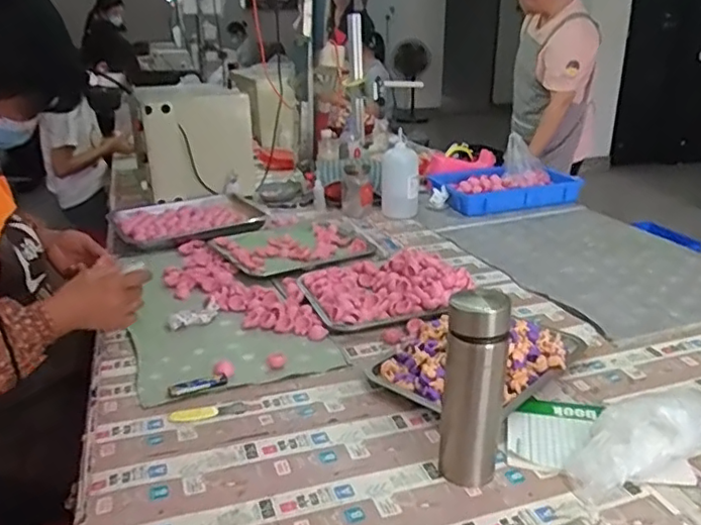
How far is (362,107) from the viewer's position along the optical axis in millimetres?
2359

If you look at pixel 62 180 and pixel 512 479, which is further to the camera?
pixel 62 180

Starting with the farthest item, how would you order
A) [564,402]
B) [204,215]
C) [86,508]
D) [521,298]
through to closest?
[204,215], [521,298], [564,402], [86,508]

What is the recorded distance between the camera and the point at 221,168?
1590 millimetres

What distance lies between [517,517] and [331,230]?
85.7 centimetres

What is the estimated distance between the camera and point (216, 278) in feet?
3.757

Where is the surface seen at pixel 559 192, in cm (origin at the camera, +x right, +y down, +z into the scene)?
(54.6, -18.4, 158.9)

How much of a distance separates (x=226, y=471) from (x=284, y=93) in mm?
1431

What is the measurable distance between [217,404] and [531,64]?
194.3 centimetres

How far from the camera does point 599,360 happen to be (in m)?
0.894

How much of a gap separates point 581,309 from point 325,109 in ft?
3.700

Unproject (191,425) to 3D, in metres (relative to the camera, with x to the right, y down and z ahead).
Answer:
(-0.201, 0.206, 0.766)

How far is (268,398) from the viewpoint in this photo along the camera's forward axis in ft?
2.686

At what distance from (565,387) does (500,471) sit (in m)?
0.206

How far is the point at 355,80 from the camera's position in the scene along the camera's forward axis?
90.82 inches

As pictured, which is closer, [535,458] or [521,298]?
[535,458]

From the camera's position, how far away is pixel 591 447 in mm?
664

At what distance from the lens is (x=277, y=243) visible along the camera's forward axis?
1.292 meters

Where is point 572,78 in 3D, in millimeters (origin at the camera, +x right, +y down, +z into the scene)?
(780, -648, 2134)

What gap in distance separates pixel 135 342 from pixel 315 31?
3.681 ft

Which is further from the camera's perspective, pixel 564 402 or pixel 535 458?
pixel 564 402

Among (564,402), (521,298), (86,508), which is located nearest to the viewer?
(86,508)

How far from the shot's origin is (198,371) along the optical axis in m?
0.868
